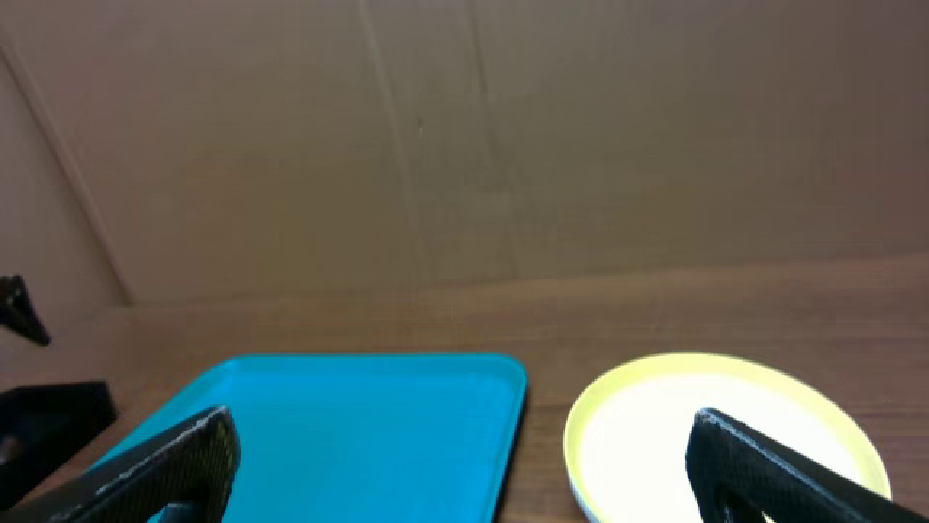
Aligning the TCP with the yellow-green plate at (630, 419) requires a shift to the right.
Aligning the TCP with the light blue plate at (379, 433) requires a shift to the left.
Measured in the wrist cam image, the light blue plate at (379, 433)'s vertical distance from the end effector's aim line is 0.254 metres down.
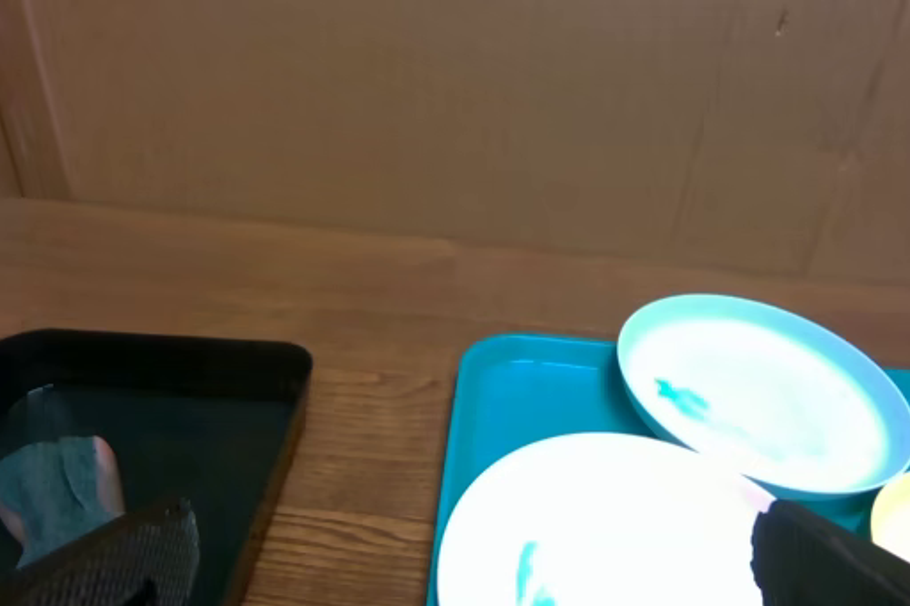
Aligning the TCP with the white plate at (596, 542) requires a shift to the right.
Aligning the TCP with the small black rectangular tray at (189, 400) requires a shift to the left.
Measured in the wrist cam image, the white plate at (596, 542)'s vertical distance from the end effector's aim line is 0.154 metres down.
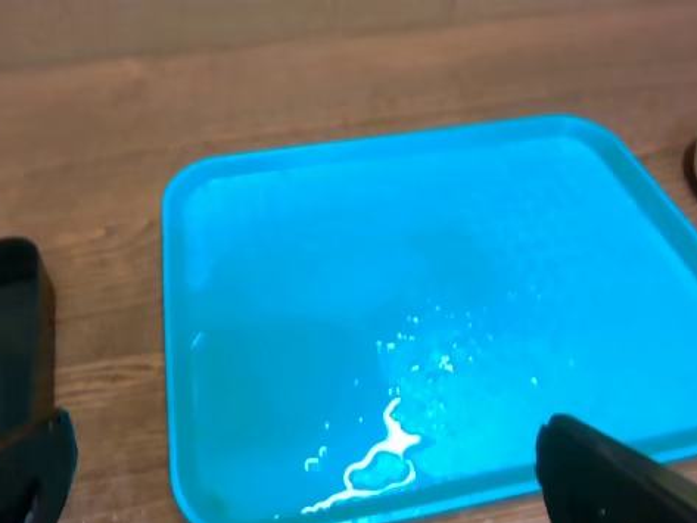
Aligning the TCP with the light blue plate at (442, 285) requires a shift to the right.
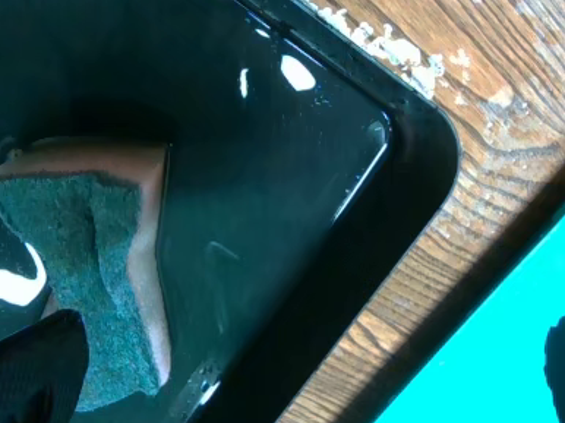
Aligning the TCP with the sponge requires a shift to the left.
